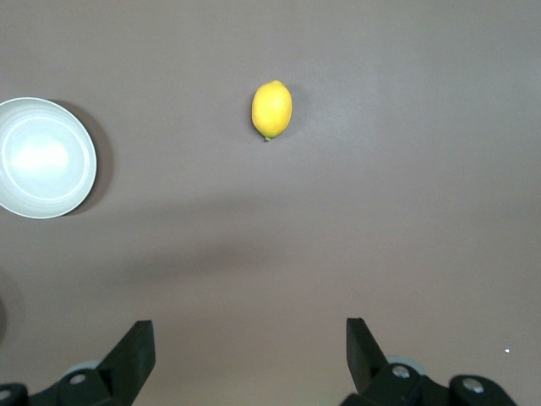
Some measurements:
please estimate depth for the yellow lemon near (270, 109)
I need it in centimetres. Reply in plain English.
I'd estimate 50.4 centimetres.
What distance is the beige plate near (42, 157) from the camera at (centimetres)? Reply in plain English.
Looks like 54.7 centimetres.
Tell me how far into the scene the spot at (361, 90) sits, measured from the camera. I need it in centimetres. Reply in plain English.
Roughly 55.3 centimetres.
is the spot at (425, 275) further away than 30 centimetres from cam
yes
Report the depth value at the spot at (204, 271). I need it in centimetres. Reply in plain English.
The spot at (204, 271) sits about 59.2 centimetres away.
